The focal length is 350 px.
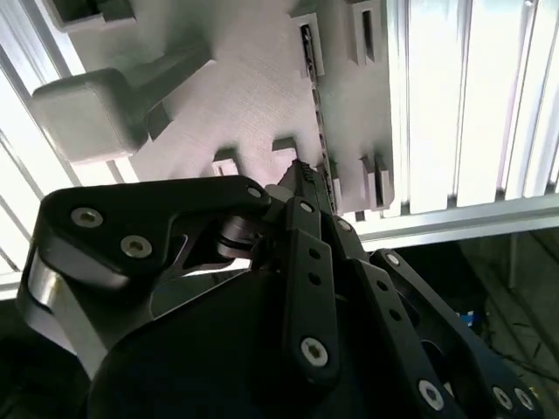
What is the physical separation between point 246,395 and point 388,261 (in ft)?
0.250

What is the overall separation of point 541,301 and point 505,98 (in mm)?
1353

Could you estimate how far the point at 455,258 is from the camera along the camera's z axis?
1137 millimetres

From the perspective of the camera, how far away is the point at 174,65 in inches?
6.79

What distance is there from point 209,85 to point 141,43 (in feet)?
0.169

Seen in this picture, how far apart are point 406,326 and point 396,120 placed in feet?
0.676

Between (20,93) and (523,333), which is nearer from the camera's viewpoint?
(20,93)

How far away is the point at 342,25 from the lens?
0.219 meters

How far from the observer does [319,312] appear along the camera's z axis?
76 millimetres

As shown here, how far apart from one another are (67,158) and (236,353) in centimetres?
10.1

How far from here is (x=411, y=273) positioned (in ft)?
0.399

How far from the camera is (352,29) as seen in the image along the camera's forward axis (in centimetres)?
20.8

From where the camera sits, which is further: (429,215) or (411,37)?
(429,215)

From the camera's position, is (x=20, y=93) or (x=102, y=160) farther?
(x=20, y=93)

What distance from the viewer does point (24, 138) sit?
0.278 meters

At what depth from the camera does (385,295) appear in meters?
0.092

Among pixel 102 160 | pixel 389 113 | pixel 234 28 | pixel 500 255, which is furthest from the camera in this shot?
pixel 500 255

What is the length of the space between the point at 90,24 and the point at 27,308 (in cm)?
17.1

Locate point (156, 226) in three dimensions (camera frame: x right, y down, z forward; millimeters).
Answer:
(-29, 5, 83)

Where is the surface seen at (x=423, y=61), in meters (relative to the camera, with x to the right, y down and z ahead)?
(0.099, -0.100, 0.236)

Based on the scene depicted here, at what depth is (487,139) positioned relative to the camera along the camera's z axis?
26.4cm

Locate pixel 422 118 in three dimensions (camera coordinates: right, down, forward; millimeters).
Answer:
(107, -66, 257)

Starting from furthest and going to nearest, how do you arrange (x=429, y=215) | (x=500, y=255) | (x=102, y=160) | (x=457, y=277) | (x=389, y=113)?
1. (x=500, y=255)
2. (x=457, y=277)
3. (x=429, y=215)
4. (x=389, y=113)
5. (x=102, y=160)
